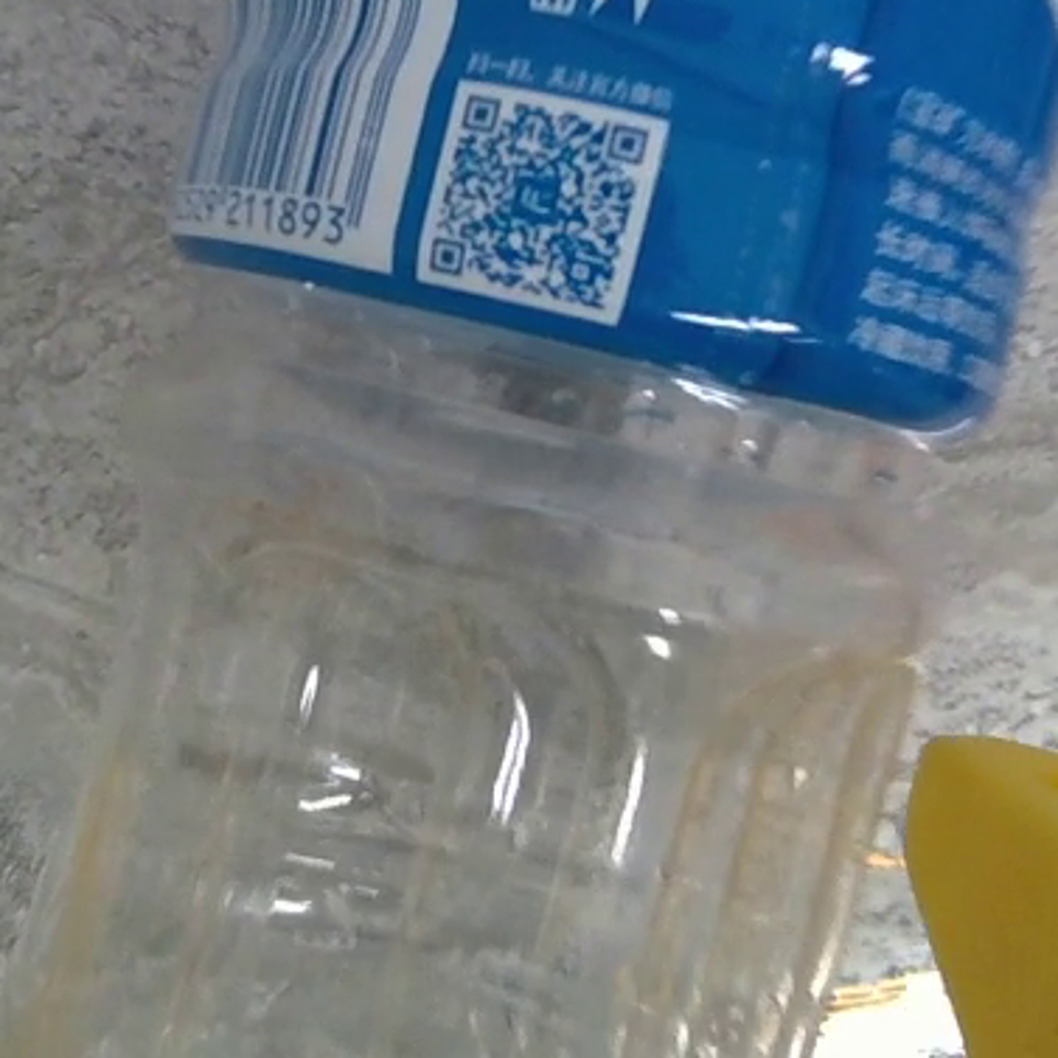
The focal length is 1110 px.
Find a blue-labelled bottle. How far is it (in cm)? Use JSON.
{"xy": [610, 181], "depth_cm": 5.9}
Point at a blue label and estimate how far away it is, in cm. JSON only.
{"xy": [660, 32], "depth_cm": 5.9}
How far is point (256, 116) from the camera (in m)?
0.070
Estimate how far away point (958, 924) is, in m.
0.085
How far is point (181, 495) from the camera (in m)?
0.125
